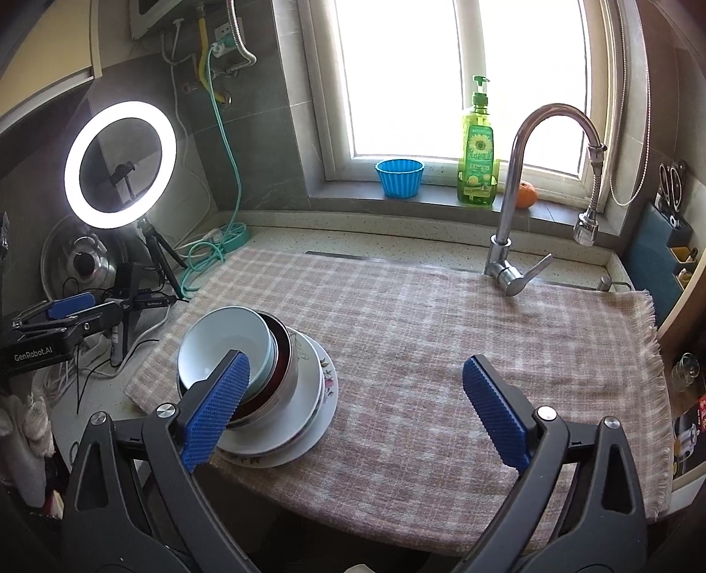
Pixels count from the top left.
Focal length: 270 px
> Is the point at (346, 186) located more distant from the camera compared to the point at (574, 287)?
yep
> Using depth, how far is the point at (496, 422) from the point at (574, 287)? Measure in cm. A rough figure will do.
55 centimeters
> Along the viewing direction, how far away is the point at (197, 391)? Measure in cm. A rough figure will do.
8 centimeters
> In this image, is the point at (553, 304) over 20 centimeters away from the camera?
yep
